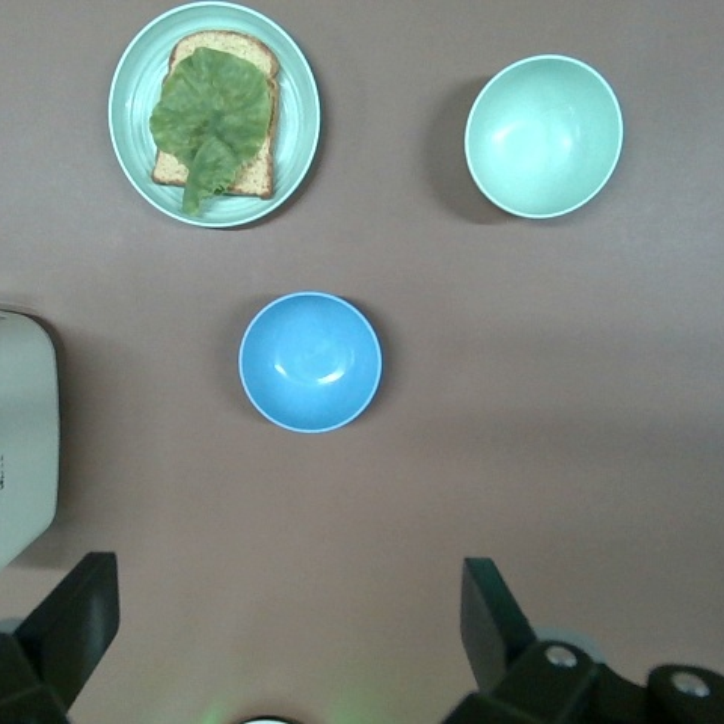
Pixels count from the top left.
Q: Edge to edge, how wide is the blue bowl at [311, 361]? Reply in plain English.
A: I'd say 13.8 cm.
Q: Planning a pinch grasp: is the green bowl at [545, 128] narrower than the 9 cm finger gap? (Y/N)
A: N.
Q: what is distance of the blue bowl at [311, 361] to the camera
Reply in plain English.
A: It's about 59.6 cm away.
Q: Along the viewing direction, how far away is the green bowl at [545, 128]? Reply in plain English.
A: Somewhere near 54.0 cm.
